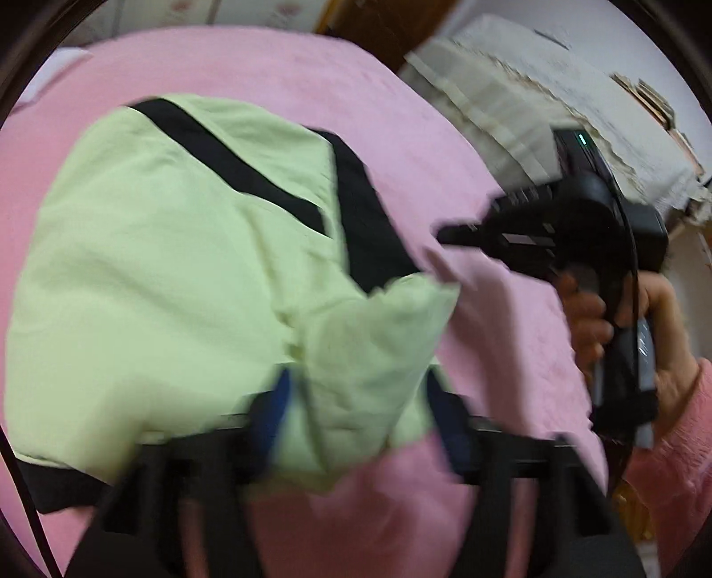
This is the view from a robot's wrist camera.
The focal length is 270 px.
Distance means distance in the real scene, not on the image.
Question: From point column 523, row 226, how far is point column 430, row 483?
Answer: About 0.164 m

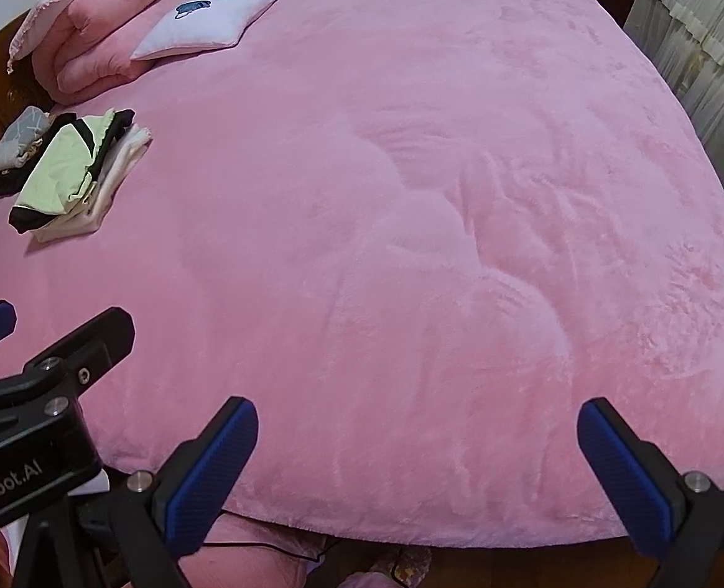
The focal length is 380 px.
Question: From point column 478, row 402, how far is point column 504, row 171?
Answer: About 0.324 m

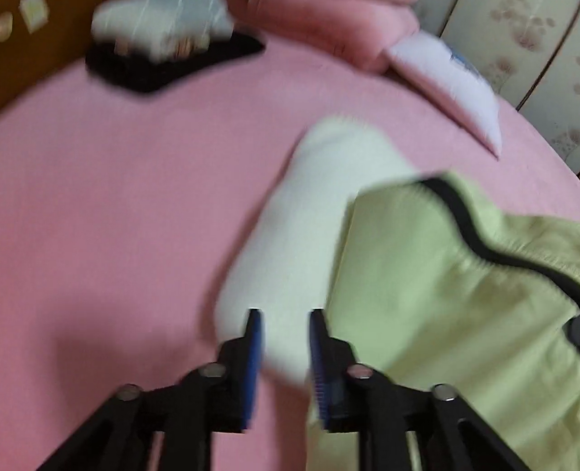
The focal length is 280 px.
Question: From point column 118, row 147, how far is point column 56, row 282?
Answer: About 0.218 m

